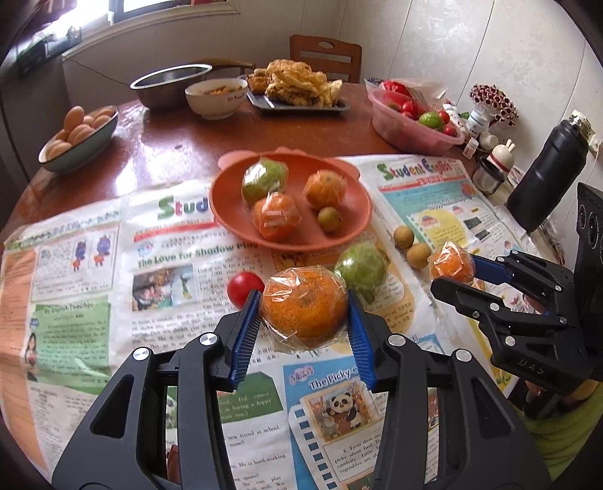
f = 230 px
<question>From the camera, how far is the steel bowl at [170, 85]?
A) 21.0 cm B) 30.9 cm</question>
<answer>B) 30.9 cm</answer>
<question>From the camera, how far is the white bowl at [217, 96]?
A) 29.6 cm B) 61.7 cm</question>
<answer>A) 29.6 cm</answer>
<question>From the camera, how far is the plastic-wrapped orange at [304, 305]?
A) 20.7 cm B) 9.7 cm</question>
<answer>B) 9.7 cm</answer>
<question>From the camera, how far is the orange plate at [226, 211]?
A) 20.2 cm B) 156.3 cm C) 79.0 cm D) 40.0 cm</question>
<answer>A) 20.2 cm</answer>
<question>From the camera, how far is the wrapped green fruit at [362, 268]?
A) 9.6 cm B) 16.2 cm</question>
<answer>B) 16.2 cm</answer>
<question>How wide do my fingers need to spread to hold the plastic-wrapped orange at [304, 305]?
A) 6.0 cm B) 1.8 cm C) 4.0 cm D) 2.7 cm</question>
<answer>C) 4.0 cm</answer>
